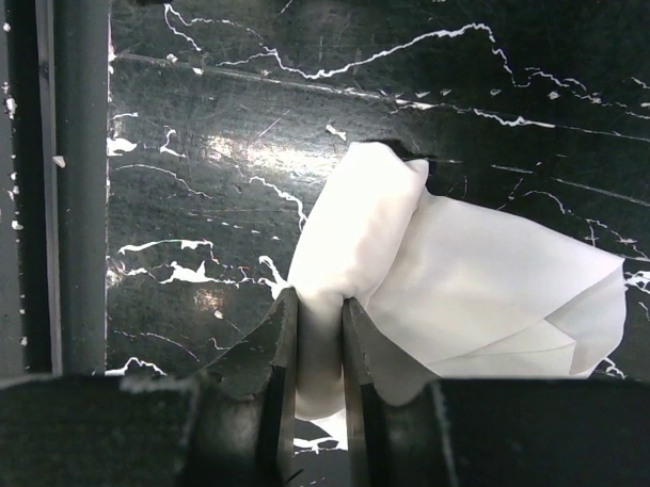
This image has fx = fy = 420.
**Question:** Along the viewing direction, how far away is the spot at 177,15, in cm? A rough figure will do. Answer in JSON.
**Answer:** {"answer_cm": 15}

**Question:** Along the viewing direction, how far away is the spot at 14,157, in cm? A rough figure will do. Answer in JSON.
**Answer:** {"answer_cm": 17}

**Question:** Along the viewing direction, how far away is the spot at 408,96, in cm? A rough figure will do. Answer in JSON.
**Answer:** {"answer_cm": 14}

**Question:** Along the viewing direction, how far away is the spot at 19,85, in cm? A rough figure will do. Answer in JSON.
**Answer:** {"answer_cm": 17}

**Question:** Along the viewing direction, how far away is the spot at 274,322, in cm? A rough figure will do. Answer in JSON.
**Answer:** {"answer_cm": 11}

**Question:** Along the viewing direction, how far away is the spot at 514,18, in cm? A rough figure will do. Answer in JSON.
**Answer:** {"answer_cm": 13}

